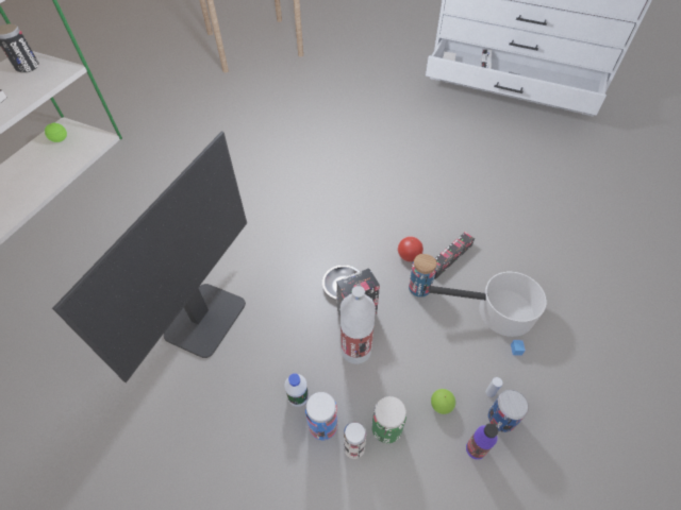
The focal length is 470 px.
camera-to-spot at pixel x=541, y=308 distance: 1.35 m
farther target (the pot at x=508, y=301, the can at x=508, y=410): the pot
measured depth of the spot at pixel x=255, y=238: 1.61 m
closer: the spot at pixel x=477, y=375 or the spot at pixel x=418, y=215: the spot at pixel x=477, y=375
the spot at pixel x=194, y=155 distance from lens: 1.87 m
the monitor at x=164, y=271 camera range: 1.13 m
